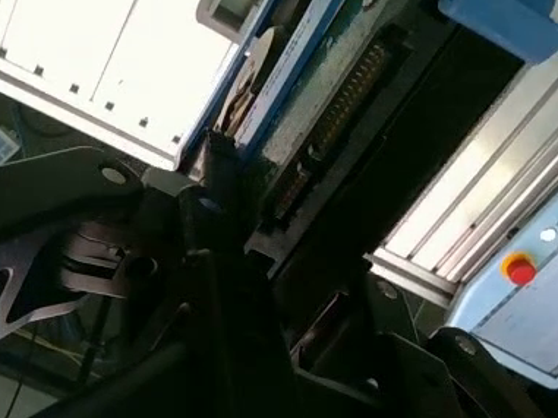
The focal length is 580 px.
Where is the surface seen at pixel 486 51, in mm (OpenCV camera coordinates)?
(35, -27, 102)

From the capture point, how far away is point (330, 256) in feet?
0.399

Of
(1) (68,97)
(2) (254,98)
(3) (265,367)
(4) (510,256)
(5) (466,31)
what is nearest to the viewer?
(3) (265,367)

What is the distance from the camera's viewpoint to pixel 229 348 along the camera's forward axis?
79 millimetres

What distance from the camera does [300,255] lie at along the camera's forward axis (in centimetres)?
12.1

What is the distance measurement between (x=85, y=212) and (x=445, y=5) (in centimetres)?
6.8

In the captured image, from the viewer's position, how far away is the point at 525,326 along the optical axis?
74.6cm

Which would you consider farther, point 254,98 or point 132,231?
point 254,98

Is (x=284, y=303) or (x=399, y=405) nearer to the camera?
(x=399, y=405)

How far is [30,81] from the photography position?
593mm

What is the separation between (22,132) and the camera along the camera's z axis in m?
1.471

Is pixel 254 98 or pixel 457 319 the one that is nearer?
pixel 254 98

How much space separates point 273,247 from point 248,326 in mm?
39

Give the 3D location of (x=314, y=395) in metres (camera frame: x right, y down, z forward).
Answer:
(0.005, 0.029, 0.089)

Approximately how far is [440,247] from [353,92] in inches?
25.40

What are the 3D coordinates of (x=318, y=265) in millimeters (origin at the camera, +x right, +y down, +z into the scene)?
(8, 12, 123)

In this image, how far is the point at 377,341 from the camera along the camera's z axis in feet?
0.354

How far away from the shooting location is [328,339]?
0.125 metres

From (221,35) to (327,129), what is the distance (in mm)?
496

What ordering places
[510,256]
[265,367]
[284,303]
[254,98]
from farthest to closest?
[510,256] > [254,98] > [284,303] > [265,367]

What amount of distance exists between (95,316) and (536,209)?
4.010 ft

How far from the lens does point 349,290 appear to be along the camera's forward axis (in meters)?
0.126

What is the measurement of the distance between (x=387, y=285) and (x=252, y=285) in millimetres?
44
